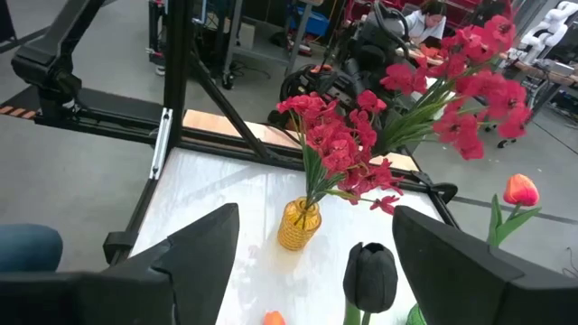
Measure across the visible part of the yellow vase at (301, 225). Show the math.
Actual size: about 6.7 cm
Edges: (282, 216), (315, 232)
Apparent size = sqrt((315 - 282)^2 + (232 - 216)^2) = 37 px
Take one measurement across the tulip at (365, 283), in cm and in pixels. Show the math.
Actual size: about 3.3 cm
Edges: (343, 283), (396, 283)
Apparent size = 396 - 343 = 53 px
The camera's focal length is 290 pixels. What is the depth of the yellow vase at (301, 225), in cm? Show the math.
Distance from the camera = focal length * actual size / apparent size = 290 * 6.7 / 37 = 52.5 cm
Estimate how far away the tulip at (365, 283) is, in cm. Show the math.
Distance from the camera = focal length * actual size / apparent size = 290 * 3.3 / 53 = 18.1 cm
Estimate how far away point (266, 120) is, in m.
2.565
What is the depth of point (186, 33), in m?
0.534
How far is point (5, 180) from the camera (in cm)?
142.5
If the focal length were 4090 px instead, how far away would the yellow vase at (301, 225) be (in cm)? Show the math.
Distance from the camera = focal length * actual size / apparent size = 4090 * 6.7 / 37 = 740.6 cm
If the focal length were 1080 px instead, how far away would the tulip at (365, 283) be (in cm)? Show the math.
Distance from the camera = focal length * actual size / apparent size = 1080 * 3.3 / 53 = 67.2 cm
